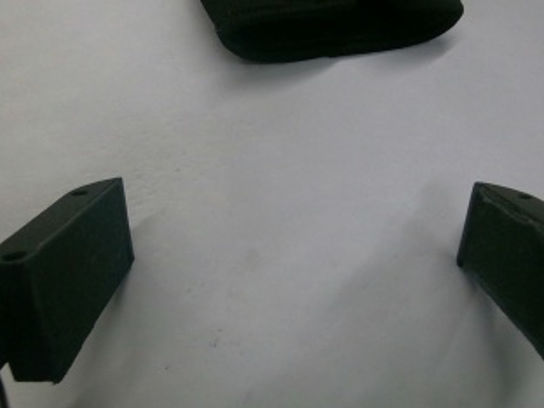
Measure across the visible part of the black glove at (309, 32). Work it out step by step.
Actual size ≈ 8.4 cm
Endpoints: (217, 32), (445, 32)
Size in pixels = 445 - 217 = 228 px
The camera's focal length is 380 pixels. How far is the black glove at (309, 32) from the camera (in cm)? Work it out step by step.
Distance from the camera = focal length * actual size / size in pixels = 380 * 8.4 / 228 = 14.0 cm
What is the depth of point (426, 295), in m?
0.10
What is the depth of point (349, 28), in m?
0.14
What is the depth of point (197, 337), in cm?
9.0
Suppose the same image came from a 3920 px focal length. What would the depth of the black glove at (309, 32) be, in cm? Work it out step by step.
Distance from the camera = focal length * actual size / size in pixels = 3920 * 8.4 / 228 = 144.4 cm
